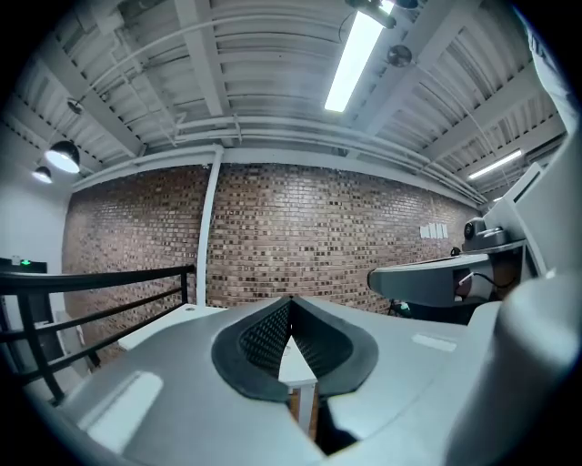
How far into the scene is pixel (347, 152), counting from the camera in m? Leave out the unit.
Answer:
1.85
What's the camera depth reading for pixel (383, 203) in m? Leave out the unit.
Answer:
1.87
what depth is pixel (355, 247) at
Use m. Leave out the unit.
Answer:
1.69
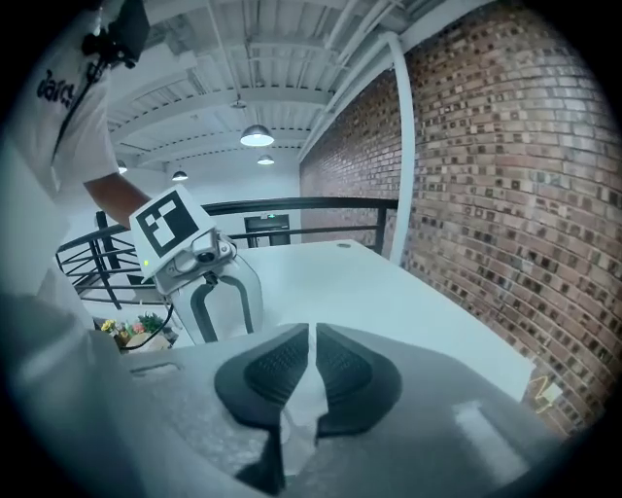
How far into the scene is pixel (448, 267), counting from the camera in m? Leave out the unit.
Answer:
0.75
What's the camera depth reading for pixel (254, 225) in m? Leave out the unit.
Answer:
5.88
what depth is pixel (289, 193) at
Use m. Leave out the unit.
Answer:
5.65
